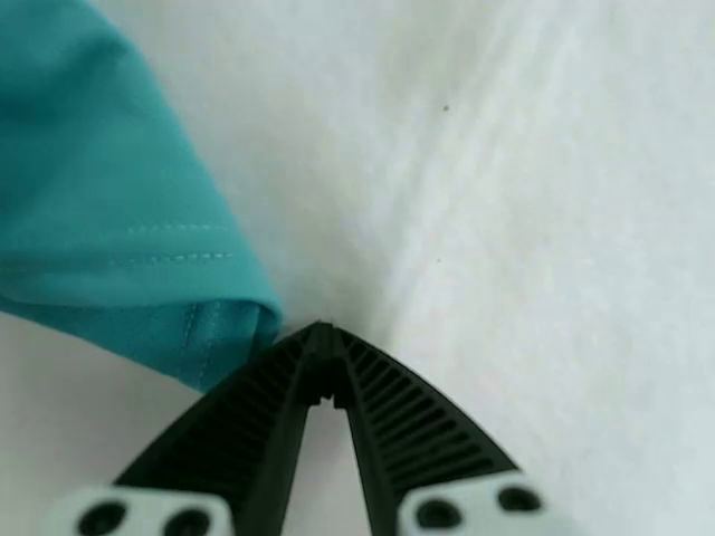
> What is the Euclidean distance between the spot at (x=58, y=463) and the spot at (x=114, y=163), in inches? Round it. Don't use digits.
four inches
> Estimate how far from the lens the spot at (x=245, y=229) is. Report lengths in inches. Round it. Don't use digits.
five inches
> I need to know which of the spot at (x=114, y=163) and the spot at (x=58, y=463) is farther from the camera.
the spot at (x=58, y=463)
> Give me the depth of the spot at (x=556, y=292). Report lengths in inches. Round it. Don't use digits.
five inches
> Could you estimate how far the spot at (x=539, y=338) is from the camera, in inches? Round it. Don't use digits.
five inches
> Distance of the spot at (x=545, y=266) from the lens, in inches? Round it. Don't use digits.
five inches
> Is the spot at (x=525, y=143) in excess of 10 inches from the lens?
no
